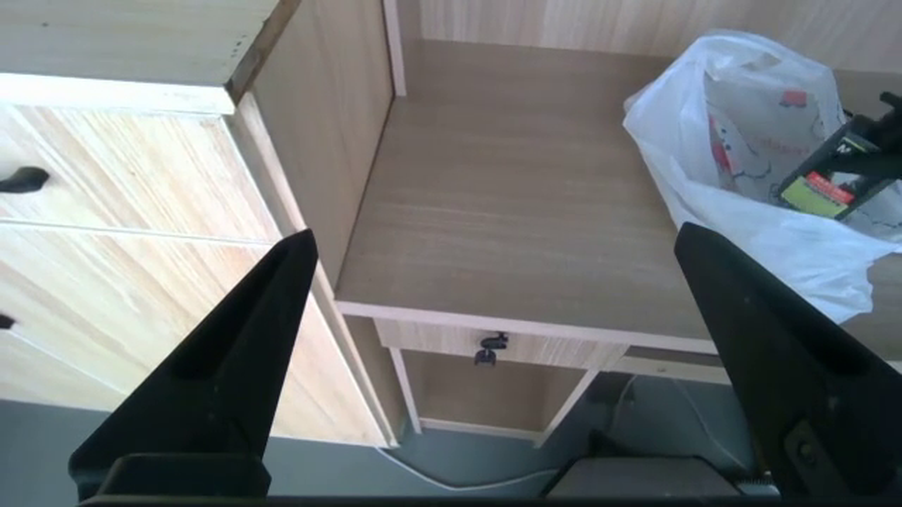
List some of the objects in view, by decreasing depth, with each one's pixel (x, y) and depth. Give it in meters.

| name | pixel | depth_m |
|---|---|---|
| white plastic bag | [736, 114] | 0.583 |
| wooden drawer cabinet | [520, 348] | 0.543 |
| black product package | [816, 188] | 0.440 |
| wooden drawer cabinet | [171, 173] | 0.308 |

